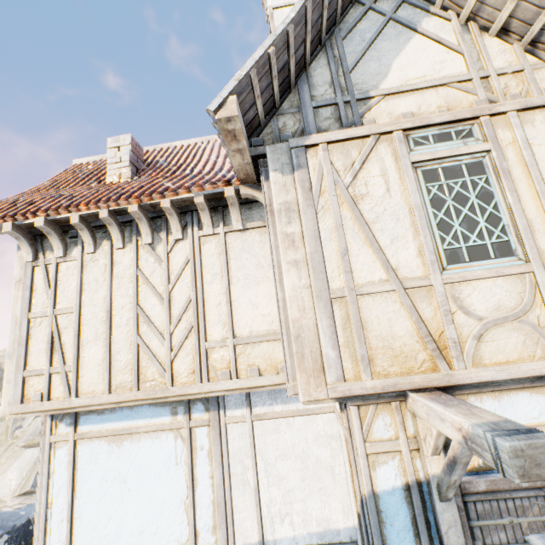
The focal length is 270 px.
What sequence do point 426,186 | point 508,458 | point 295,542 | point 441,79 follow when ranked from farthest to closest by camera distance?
point 295,542 → point 441,79 → point 426,186 → point 508,458

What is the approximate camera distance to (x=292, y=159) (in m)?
3.33

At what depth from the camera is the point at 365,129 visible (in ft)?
10.8

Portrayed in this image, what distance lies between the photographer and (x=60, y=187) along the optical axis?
5.77 m

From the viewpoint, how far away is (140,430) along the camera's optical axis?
447 cm

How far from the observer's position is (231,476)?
423 centimetres

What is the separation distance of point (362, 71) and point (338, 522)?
6442mm

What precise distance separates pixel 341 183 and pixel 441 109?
180 centimetres

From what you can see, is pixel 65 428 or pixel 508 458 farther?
pixel 65 428

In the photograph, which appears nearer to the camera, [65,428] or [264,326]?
[264,326]

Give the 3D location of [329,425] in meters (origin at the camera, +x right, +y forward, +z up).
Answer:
(0.88, 4.25, -2.39)

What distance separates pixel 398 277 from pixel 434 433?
1473 mm

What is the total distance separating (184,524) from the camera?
4.14 meters

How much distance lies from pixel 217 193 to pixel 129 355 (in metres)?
2.85

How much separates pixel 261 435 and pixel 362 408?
2.17m

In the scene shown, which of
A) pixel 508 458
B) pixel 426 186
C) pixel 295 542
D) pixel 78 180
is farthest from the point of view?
pixel 78 180

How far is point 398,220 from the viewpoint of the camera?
3.07m

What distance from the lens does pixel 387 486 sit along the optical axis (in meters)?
2.69

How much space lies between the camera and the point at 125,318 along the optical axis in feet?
14.2

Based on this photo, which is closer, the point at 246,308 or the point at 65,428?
the point at 246,308

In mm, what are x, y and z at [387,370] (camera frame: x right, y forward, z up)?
(1151, 2738, -988)

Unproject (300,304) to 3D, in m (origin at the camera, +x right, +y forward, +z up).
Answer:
(0.30, 2.96, -0.35)

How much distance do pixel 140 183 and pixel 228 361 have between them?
3.67 meters
